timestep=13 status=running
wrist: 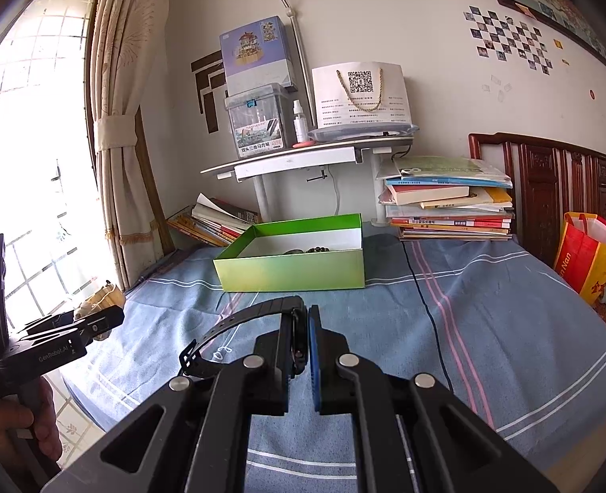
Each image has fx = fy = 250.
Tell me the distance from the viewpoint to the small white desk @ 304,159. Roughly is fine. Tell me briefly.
I'd estimate 442 mm.
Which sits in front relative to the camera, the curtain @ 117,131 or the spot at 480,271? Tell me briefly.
Should be the spot at 480,271.
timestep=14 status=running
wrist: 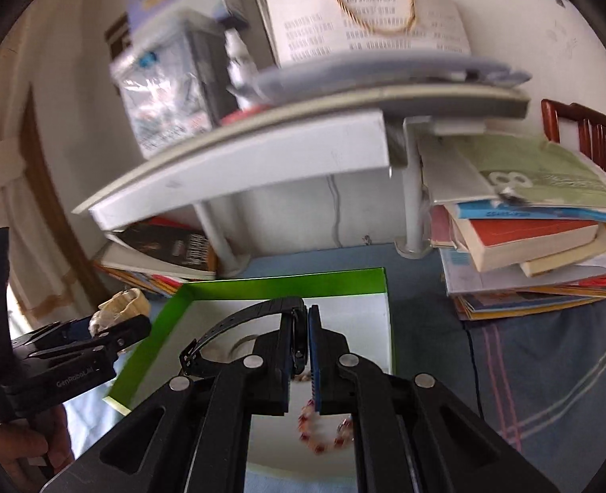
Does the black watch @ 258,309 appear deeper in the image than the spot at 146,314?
nope
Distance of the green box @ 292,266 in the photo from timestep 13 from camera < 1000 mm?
yep
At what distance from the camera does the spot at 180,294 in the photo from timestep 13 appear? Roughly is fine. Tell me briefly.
It's roughly 486 mm from the lens.
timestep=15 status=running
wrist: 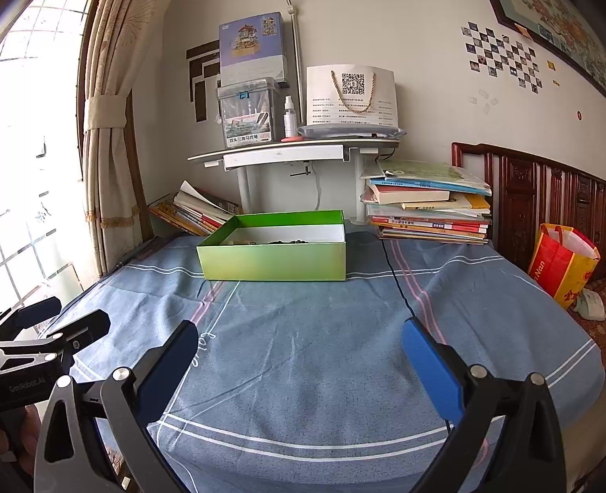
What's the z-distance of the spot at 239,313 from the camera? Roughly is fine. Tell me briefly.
358 mm.
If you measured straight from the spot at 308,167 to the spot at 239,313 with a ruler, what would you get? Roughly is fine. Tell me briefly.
They're about 481 mm apart.
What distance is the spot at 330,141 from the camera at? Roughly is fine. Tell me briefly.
435 mm.
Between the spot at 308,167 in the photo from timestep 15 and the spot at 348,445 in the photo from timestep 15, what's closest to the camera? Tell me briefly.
The spot at 348,445 in the photo from timestep 15 sits closer.
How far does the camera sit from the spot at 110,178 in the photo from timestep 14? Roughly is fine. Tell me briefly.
Approximately 466 mm.
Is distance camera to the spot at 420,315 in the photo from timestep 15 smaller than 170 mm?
nope
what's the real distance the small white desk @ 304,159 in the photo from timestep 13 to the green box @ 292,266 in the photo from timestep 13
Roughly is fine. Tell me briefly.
Straight line: 200 mm.
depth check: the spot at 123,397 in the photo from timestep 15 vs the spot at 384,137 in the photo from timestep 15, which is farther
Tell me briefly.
The spot at 384,137 in the photo from timestep 15 is further away.
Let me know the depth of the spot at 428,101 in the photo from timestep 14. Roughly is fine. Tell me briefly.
Somewhere near 94 mm.
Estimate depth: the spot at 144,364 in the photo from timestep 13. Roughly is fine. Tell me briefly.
Roughly 291 mm from the viewpoint.
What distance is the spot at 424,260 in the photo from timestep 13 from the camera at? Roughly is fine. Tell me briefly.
Depth: 442 mm.
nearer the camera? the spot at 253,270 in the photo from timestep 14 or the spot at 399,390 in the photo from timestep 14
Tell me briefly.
Should be the spot at 399,390 in the photo from timestep 14.
